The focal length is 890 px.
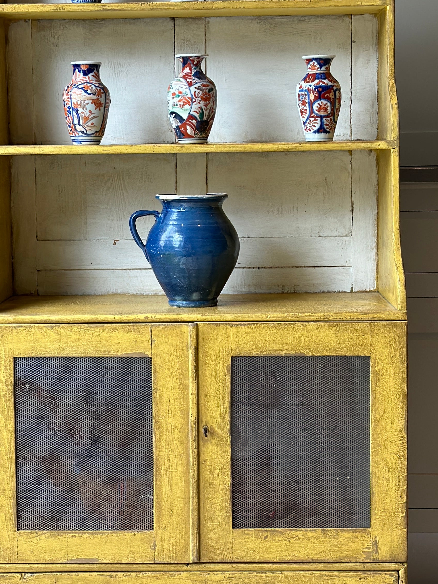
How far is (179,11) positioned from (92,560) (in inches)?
46.3

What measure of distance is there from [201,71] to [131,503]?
939mm

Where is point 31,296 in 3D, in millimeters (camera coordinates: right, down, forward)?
(-454, 10, 2135)

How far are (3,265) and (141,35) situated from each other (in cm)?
64

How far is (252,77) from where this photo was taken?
2.12 m

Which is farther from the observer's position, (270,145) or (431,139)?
(431,139)

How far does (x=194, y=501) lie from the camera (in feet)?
5.97

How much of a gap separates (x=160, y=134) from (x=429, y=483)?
116 cm

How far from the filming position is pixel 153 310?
1.86m

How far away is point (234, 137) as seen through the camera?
7.02ft

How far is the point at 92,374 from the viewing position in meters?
1.82

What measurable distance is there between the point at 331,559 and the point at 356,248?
73 centimetres

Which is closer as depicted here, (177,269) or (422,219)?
(177,269)

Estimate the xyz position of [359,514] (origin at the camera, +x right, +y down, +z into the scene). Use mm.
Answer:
(285, 454, 1835)

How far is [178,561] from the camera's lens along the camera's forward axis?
183 cm

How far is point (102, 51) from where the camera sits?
6.94 feet

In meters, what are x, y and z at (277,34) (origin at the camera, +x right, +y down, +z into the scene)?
(0.14, -0.61, 2.11)

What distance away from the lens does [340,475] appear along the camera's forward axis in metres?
1.83

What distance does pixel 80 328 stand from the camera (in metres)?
1.81

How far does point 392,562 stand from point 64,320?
0.83 metres

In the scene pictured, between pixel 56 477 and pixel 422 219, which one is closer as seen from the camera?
pixel 56 477
